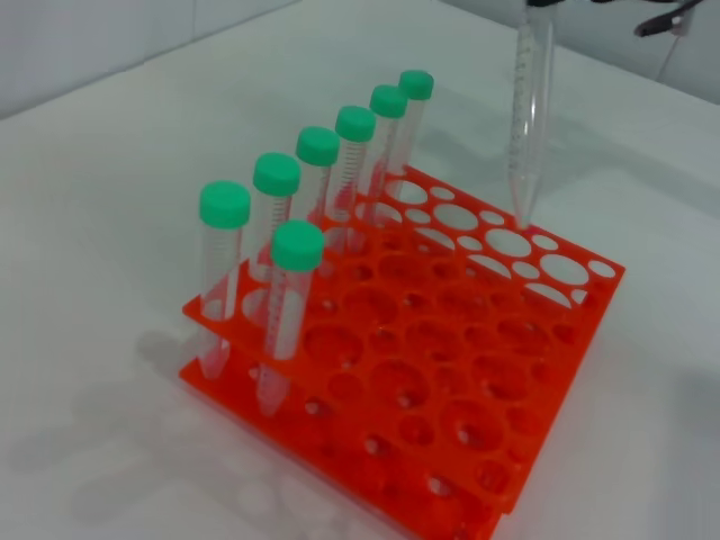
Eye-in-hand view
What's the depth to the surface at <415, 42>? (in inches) 30.8 inches
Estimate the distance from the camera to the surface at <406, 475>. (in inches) 13.0 inches
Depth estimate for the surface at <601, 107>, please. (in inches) 29.4 inches
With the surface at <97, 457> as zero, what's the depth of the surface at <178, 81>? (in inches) 11.1 inches
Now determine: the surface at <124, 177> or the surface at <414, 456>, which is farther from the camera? The surface at <124, 177>
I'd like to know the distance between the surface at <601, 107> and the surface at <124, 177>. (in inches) 20.3 inches
